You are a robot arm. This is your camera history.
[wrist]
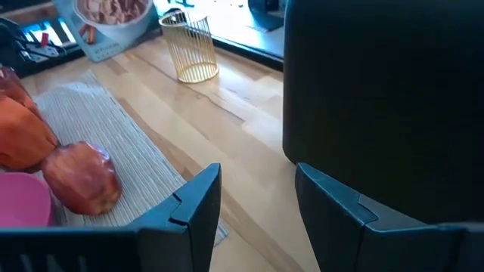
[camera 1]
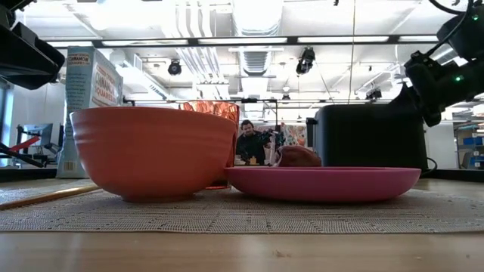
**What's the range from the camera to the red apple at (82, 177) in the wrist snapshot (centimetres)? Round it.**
23

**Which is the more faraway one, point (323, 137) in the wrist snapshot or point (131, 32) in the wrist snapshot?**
point (131, 32) in the wrist snapshot

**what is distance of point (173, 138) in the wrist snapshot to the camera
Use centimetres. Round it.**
33

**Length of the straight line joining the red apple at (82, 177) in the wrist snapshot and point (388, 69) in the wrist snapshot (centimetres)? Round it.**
25

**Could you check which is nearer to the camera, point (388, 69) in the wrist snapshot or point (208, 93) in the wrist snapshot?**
point (388, 69) in the wrist snapshot

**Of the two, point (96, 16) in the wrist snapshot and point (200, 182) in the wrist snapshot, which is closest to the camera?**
point (200, 182) in the wrist snapshot

